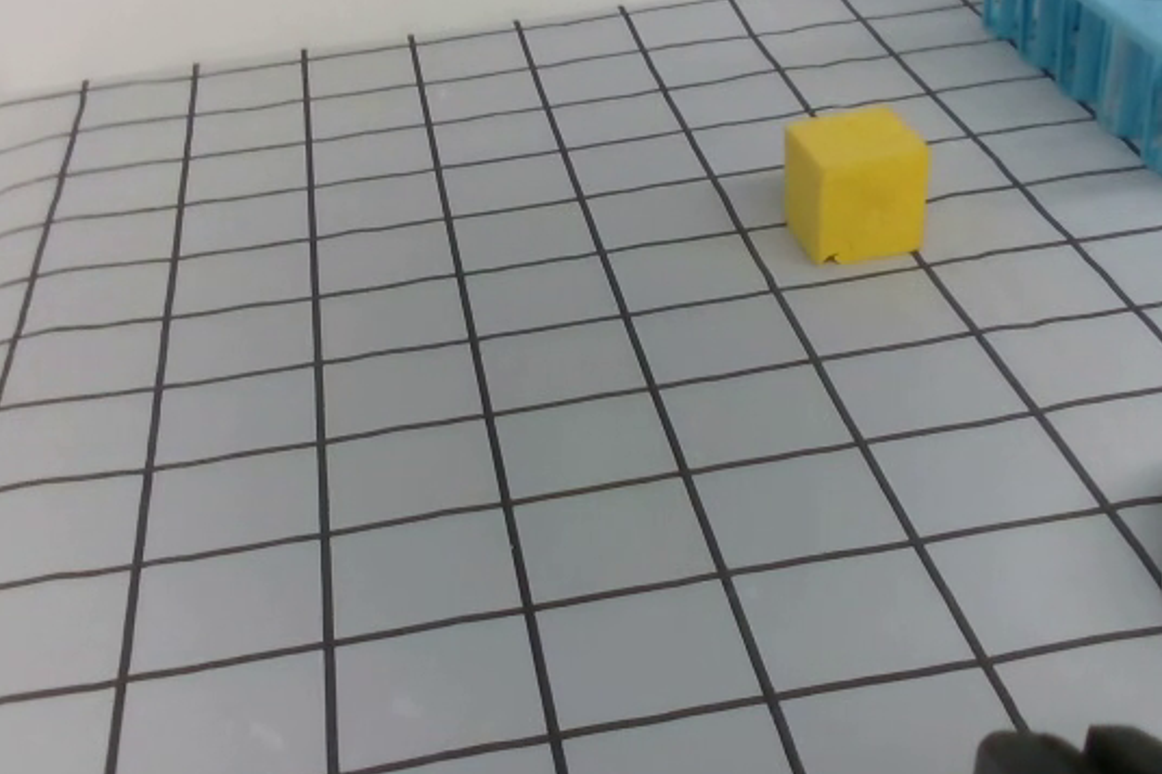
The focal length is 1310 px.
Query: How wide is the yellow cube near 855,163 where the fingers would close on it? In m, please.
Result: 0.05 meters
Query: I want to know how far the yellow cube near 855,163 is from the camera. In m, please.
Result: 0.43 meters
